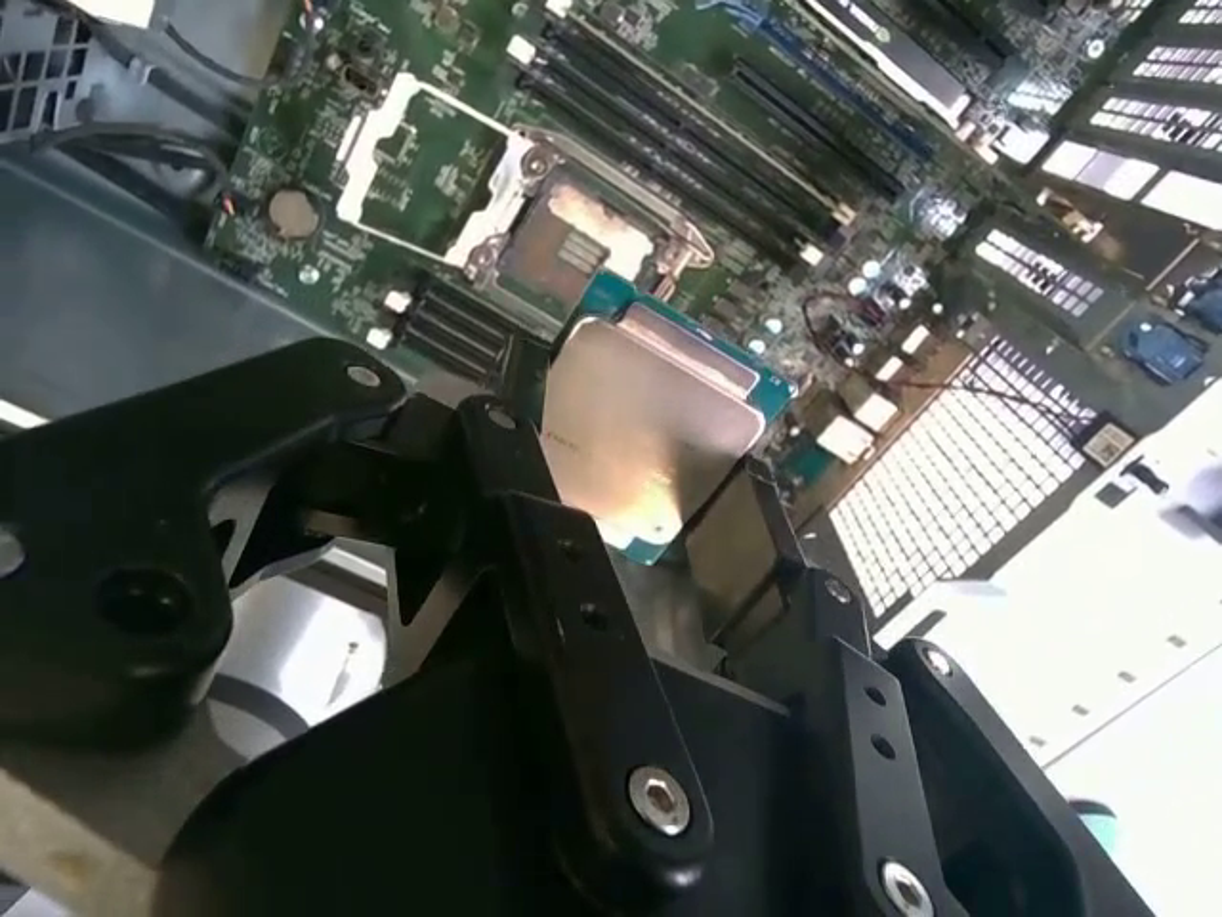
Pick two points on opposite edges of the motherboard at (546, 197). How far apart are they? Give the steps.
Real span: about 34.0 cm
Endpoints: (222, 197), (1033, 197)
Span in the image = 1033 - 222 = 811 px
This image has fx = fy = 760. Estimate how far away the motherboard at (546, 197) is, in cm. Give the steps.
Depth = focal length * real span / span in the image = 760 * 34.0 / 811 = 31.9 cm
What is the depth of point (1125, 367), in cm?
25.4
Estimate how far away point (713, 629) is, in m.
0.133
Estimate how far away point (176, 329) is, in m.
0.345
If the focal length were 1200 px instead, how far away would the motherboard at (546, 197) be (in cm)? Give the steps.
Depth = focal length * real span / span in the image = 1200 * 34.0 / 811 = 50.3 cm
